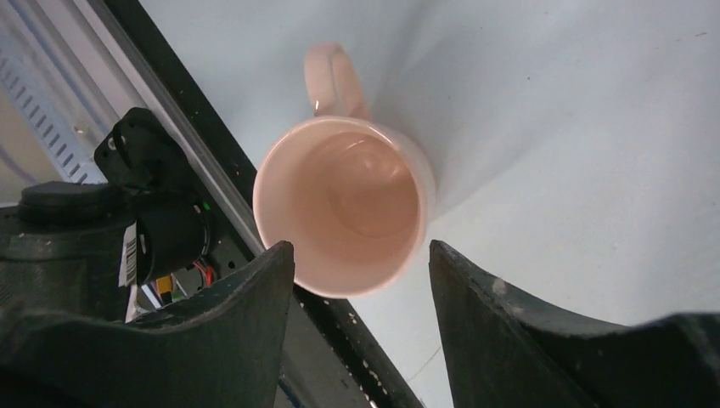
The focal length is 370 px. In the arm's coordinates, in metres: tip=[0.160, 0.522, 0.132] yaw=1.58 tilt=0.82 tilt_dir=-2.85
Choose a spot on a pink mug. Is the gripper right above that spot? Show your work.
Pink mug: at (343, 195)
Where the gripper would land: (408, 213)
Gap right in the image ≈ -0.048 m
Gap up in the image ≈ 0.011 m
Image right, in the arm's axes = (cos(yaw), sin(yaw)) = (cos(1.58), sin(1.58)) = (-0.009, 1.000)
Image up, in the arm's axes = (-sin(yaw), cos(yaw)) = (-1.000, -0.009)
Move = gap right × image right + gap up × image up = -0.048 × (-0.009, 1.000) + 0.011 × (-1.000, -0.009) = (-0.011, -0.048) m
New position = tip + move = (0.160, 0.522) + (-0.011, -0.048) = (0.149, 0.474) m
Length of the move = √((-0.011)² + (-0.048)²) = 0.049 m
Lined up (within 0.02 m)? 0.049 ≥ 0.02, so no
